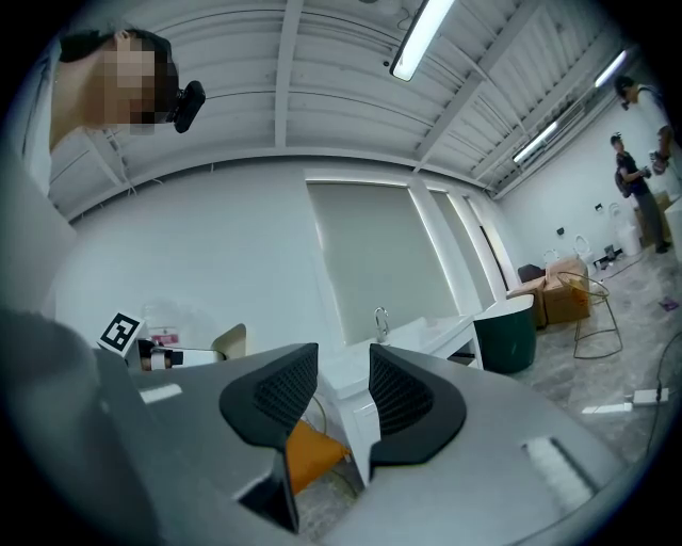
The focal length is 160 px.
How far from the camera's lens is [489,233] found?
2.47 m

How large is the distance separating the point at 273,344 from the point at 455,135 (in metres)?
3.38

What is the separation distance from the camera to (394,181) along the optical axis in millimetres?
2089

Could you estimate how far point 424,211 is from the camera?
2049 millimetres

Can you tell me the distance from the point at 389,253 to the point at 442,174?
224.8 cm

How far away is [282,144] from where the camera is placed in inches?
51.41

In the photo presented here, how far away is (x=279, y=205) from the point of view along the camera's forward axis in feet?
4.37

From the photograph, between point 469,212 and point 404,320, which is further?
point 469,212

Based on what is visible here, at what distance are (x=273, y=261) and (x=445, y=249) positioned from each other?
197.1 cm

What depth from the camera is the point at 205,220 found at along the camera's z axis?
1091 mm

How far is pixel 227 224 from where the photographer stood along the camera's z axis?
1.14 m

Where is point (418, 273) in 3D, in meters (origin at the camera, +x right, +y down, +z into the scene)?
(0.855, 0.067, 1.699)

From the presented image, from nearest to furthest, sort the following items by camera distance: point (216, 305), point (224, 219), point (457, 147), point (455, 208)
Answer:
point (216, 305) < point (224, 219) < point (457, 147) < point (455, 208)

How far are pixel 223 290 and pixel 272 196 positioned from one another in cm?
91.2

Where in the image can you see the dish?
[230,340]

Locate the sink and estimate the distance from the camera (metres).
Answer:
(411, 334), 1.146 metres

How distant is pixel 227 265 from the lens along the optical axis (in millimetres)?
1033

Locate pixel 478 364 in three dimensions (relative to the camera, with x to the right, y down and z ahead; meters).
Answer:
(0.913, 0.644, 0.780)

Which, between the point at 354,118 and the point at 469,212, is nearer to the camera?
the point at 354,118
